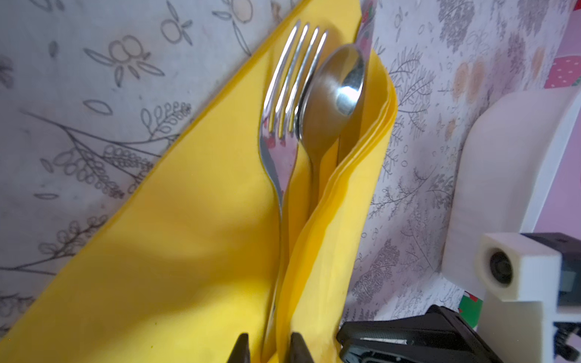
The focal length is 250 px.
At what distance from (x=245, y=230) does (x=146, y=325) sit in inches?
1.96

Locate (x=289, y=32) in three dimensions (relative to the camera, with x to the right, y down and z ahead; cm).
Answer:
(-0.1, -5.4, 10.3)

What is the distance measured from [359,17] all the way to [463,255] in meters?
0.311

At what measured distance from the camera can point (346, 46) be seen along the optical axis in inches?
4.19

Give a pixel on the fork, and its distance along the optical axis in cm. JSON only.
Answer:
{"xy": [289, 81], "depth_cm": 10.5}

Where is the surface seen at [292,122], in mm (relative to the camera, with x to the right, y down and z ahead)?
(0, -23, 109)

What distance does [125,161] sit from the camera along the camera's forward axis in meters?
0.076

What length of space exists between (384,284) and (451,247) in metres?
0.152

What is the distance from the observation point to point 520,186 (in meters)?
0.250

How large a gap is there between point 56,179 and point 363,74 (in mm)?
116

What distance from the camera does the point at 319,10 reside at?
11.0cm

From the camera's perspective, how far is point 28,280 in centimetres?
6.4

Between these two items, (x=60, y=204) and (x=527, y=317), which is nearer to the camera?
(x=60, y=204)

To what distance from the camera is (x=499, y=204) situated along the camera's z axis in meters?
0.269

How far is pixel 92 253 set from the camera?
0.233 ft

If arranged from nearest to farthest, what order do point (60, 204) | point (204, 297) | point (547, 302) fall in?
point (60, 204), point (204, 297), point (547, 302)

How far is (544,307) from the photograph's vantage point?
0.139 meters

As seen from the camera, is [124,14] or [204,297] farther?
[204,297]
